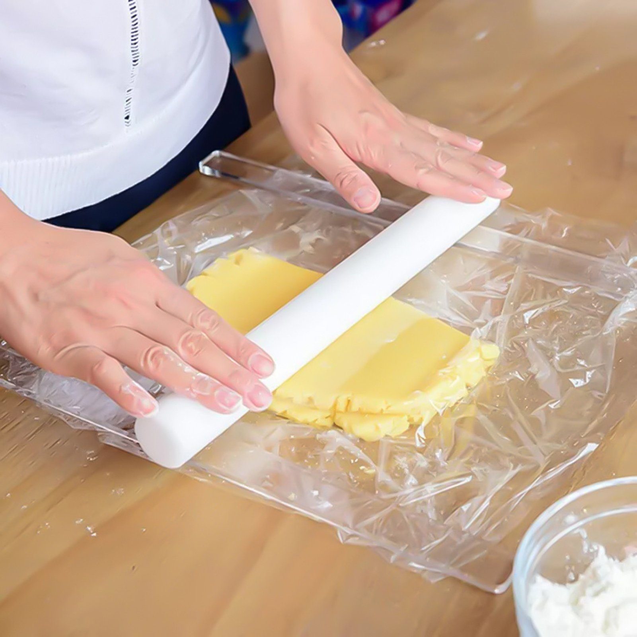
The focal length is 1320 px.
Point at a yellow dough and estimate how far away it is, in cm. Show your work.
Position in the image: (358, 360)
Opposite edges: (189, 281), (460, 399)
Apparent size = √((460 - 189)² + (399 - 281)²) = 296 px
Physical size ≈ 18.1 cm
Depth = focal length · physical size / apparent size = 1320 · 18.1 / 296 = 80.7 cm
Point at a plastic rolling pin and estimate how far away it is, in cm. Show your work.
Position in the image: (311, 304)
Opposite edges: (148, 454), (497, 199)
Apparent size = √((497 - 148)² + (454 - 199)²) = 432 px
Physical size ≈ 26.9 cm
Depth = focal length · physical size / apparent size = 1320 · 26.9 / 432 = 82.2 cm
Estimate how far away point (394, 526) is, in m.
0.726
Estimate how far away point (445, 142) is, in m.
0.978
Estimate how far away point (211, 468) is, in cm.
77.1
